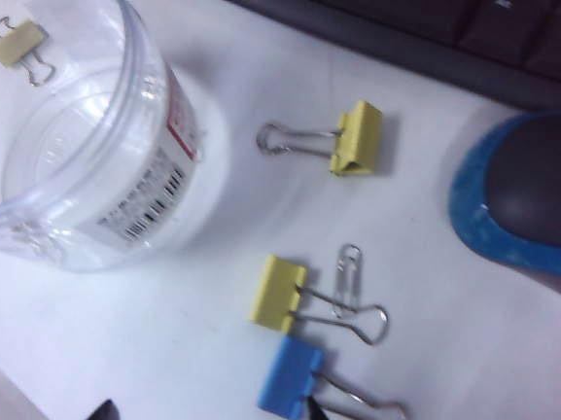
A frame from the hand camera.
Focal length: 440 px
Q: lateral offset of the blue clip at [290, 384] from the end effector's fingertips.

Should be 2.0 cm to the right.

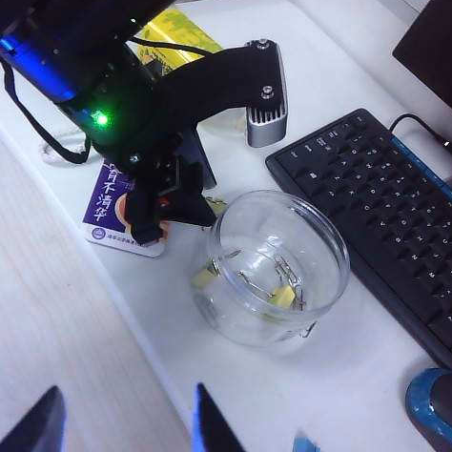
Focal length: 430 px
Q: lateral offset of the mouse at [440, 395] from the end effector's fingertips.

Should be 19.3 cm to the right.

